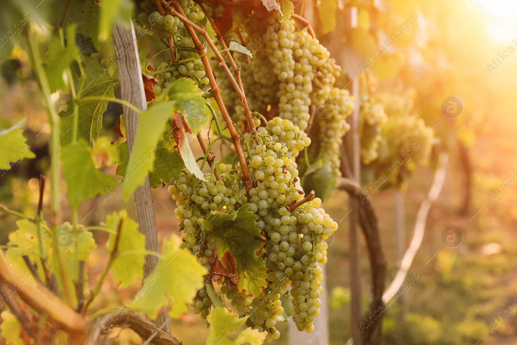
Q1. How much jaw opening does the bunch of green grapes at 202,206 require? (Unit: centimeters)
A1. 10.4 cm

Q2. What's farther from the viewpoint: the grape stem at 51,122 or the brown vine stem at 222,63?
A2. The brown vine stem

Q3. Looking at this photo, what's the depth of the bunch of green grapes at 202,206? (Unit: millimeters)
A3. 762 mm

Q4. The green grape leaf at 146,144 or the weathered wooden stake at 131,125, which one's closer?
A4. The green grape leaf

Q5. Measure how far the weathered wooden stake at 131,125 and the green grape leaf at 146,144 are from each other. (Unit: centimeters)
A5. 14.6 cm

